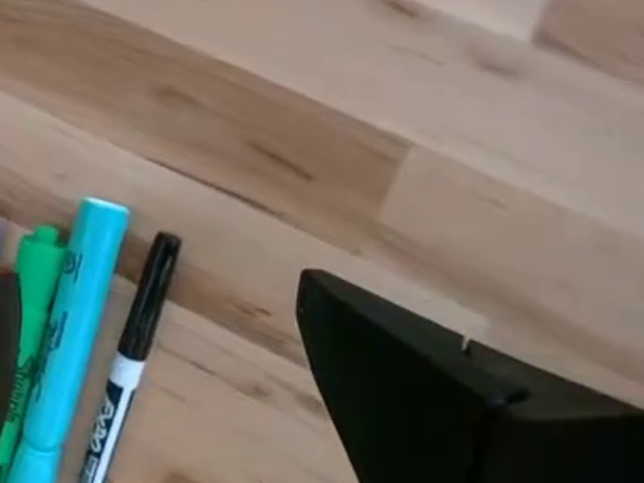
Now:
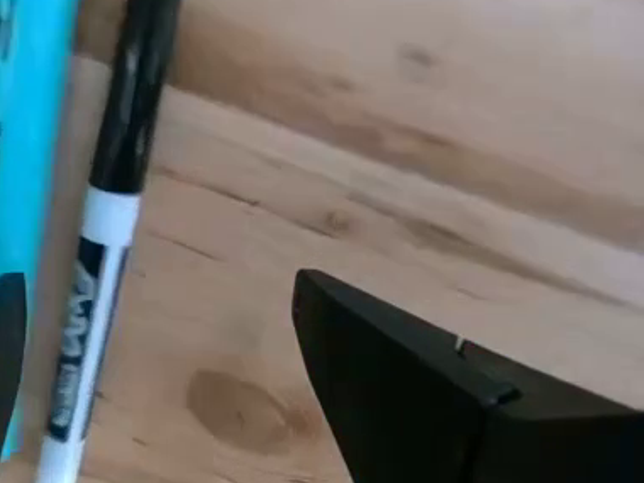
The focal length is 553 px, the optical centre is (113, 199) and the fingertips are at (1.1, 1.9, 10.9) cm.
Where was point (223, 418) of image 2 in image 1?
out of view
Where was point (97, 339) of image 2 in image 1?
[111, 443]
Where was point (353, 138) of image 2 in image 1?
[270, 342]
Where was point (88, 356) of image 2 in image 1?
[105, 453]
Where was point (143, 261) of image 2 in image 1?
[145, 400]
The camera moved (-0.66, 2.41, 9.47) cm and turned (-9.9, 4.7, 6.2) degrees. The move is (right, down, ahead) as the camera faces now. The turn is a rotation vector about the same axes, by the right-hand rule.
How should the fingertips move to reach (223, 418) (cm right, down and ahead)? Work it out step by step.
Match in image 1: out of view, so can't triangulate
Depth ≈ 13.3 cm
Right of the camera = (x - centre x) × depth / focal length = (223 - 113) × 13.3 / 553 = 2.6 cm
Down from the camera = (y - centre y) × depth / focal length = (418 - 199) × 13.3 / 553 = 5.3 cm
From the fingertips = (right, down, depth) - fingertips = (2.6, 5.3, 13.3) - (1.1, 1.9, 10.9) = (1.5, 3.4, 2.4) cm
Is that point where the fingertips would close? no
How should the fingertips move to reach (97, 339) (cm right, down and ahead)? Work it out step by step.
Match in image 1: (111, 443)
Lens distortion: small
Without the rotation = (111, 443) rotated by (9.9, -4.7, -6.2) degrees = (87, 338)
Shift in x = 87 - 97 = -10 px
Pixels from centre = 87 - 113 = -26 px
Depth = (focal length × move right - pixels from centre × move ahead) / shift = (553 × (-0.66) - (-26) × 9.47) / (-10) = (-364.98 - (-246.22)) / (-10) = -118.76 / (-10) = 11.9 cm
Right of the camera = (x - centre x) × depth / focal length = (97 - 113) × 11.9 / 553 = -0.3 cm
Down from the camera = (y - centre y) × depth / focal length = (339 - 199) × 11.9 / 553 = 3.0 cm
From the fingertips = (right, down, depth) - fingertips = (-0.3, 3.0, 11.9) - (1.1, 1.9, 10.9) = (-1.4, 1.1, 1.0) cm
Is that point where the fingertips would close? maybe
